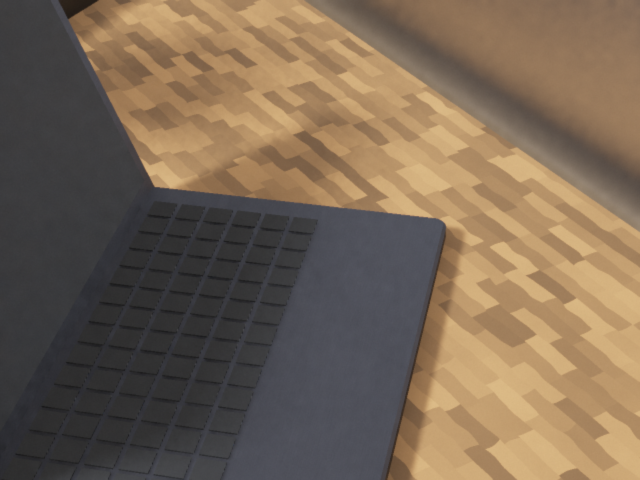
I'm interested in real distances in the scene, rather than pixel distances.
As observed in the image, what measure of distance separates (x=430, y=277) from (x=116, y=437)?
226 millimetres

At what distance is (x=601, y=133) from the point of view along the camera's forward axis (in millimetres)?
974

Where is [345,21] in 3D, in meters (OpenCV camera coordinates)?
(0.022, -0.189, 1.222)

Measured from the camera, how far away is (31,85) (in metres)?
0.842

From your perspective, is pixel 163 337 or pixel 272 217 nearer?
pixel 163 337

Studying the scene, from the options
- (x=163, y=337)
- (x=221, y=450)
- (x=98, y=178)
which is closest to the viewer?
(x=221, y=450)

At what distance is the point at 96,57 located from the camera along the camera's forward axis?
3.716 feet

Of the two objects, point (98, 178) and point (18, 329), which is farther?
point (98, 178)

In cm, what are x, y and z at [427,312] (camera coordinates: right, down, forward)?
(6.5, 4.4, 85.7)

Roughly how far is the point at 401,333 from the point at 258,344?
8.4cm

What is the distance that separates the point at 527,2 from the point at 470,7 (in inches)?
2.74

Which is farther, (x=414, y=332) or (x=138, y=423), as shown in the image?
(x=414, y=332)

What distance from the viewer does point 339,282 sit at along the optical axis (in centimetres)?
86.7

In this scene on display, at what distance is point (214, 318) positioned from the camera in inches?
33.02

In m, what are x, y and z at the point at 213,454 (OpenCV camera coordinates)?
(-0.056, 0.113, 0.744)

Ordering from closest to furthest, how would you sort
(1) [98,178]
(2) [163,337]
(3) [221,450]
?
(3) [221,450]
(2) [163,337]
(1) [98,178]

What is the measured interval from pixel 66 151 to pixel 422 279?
0.231 meters

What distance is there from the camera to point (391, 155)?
1.008m

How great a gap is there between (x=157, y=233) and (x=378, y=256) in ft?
0.471

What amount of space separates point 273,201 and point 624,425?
11.26 inches

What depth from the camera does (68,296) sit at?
0.833 m

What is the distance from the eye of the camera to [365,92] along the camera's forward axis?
1.083 m

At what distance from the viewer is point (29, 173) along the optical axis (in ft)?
2.694
